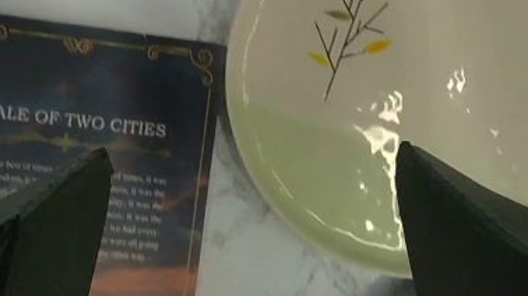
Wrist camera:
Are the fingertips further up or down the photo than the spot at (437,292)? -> In the photo, the fingertips appear further up.
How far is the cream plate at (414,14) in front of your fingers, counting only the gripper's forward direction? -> Something like 14.3 centimeters.
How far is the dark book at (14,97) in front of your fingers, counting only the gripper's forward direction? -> Something like 8.3 centimeters.
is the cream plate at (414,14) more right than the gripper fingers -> yes
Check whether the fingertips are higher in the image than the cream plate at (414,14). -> No.
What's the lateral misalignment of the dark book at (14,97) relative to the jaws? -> Looks like 11.3 centimeters to the left.
